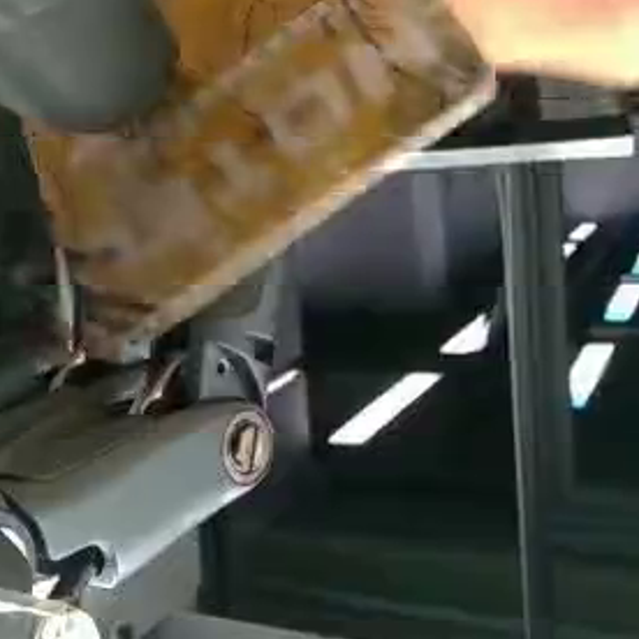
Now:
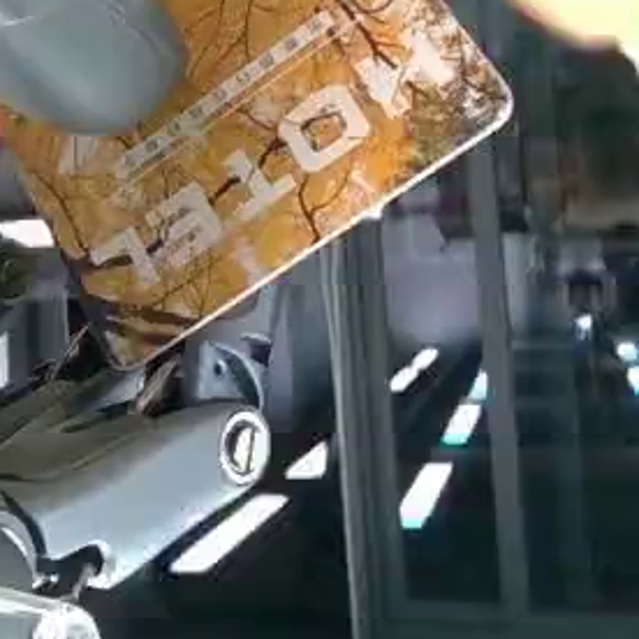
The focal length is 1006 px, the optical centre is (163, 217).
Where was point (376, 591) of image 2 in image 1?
[542, 470]
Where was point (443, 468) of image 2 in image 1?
[605, 349]
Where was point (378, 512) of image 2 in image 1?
[546, 394]
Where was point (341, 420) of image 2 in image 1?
[510, 302]
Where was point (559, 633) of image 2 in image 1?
out of view
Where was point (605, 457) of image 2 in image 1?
out of view
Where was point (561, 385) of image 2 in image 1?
out of view
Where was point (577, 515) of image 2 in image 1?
out of view
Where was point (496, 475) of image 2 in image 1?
out of view
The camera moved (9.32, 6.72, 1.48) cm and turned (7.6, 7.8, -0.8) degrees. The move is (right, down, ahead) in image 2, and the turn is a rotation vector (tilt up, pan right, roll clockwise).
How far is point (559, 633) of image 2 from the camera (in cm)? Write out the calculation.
Match in image 1: out of view, so can't triangulate
Depth ≈ 330.8 cm
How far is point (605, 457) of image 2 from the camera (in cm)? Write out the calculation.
Match in image 1: out of view, so can't triangulate
Depth ≈ 334.1 cm
